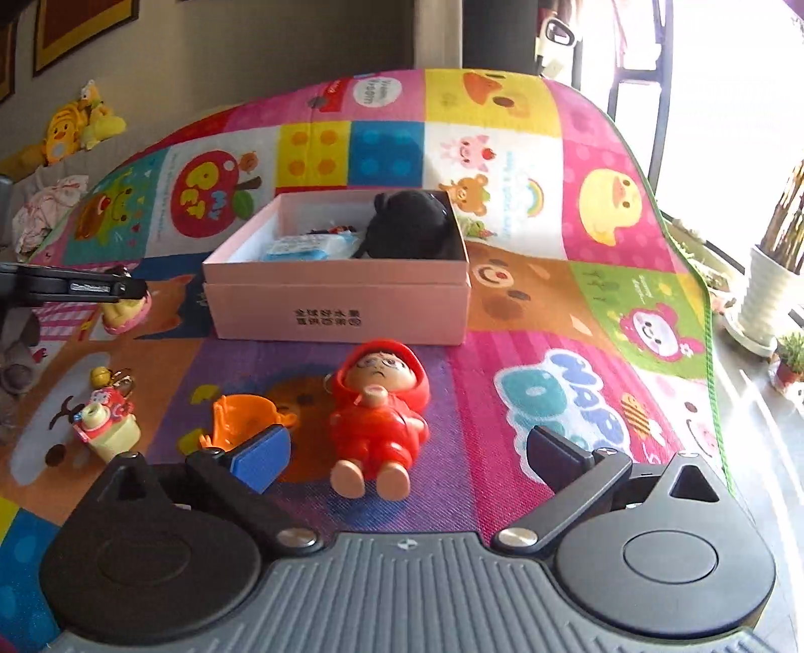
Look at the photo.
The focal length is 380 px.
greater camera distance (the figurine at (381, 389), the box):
the box
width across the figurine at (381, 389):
45 millimeters
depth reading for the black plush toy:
316 millimeters
